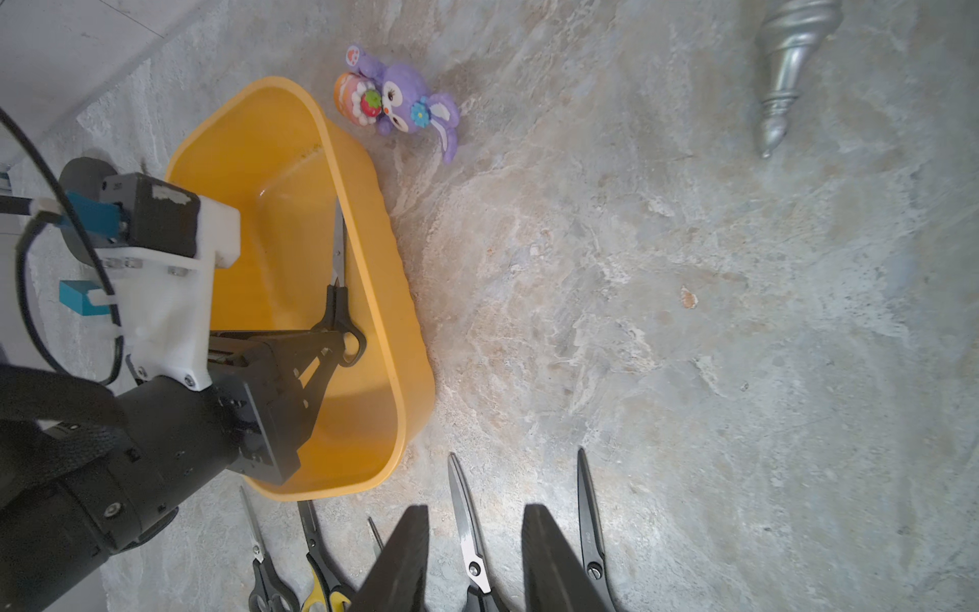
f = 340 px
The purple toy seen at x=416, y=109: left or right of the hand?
Left
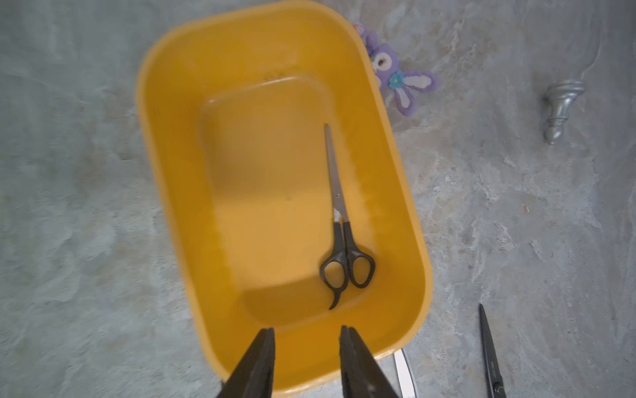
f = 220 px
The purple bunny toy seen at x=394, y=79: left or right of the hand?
Right
